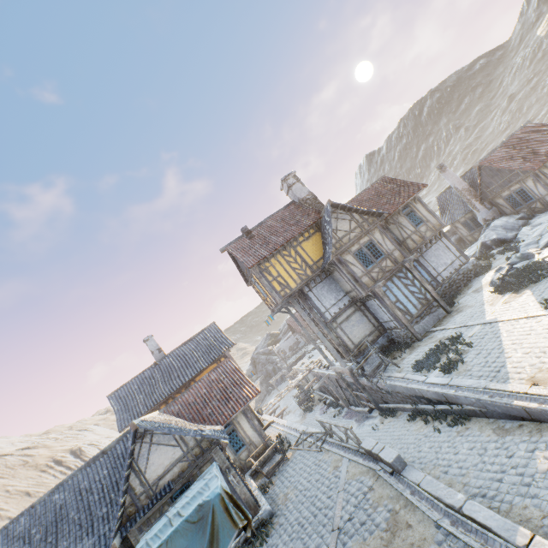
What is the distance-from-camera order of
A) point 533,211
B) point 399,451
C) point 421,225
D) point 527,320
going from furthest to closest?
point 533,211, point 421,225, point 399,451, point 527,320

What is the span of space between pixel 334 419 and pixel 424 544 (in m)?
18.6

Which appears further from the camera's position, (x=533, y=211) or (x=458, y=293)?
(x=533, y=211)

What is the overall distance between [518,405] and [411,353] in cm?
813

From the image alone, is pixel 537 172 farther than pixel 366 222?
Yes

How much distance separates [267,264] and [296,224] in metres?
3.84

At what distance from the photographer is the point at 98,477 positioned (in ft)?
39.1

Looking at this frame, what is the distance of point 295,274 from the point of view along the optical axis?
1856 cm

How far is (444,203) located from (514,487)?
2891cm

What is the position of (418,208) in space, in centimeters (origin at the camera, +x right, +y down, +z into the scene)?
(1042, -473, 1978)

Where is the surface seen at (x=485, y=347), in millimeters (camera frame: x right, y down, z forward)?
(8485, 2943, 11016)

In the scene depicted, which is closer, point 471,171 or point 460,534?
point 460,534

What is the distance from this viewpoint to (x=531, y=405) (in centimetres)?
717

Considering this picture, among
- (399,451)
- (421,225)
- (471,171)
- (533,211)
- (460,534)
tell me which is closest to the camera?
(460,534)

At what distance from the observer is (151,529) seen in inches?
369

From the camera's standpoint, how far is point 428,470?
9172 mm

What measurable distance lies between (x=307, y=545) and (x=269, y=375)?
50838 mm

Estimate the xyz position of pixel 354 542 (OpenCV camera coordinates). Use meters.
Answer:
(2.19, 7.27, 7.43)

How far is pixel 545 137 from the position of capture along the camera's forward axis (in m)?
22.0

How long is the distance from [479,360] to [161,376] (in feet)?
70.6

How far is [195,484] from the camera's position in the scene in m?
10.4

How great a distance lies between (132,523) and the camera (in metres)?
10.3

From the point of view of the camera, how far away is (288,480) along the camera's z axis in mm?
12695
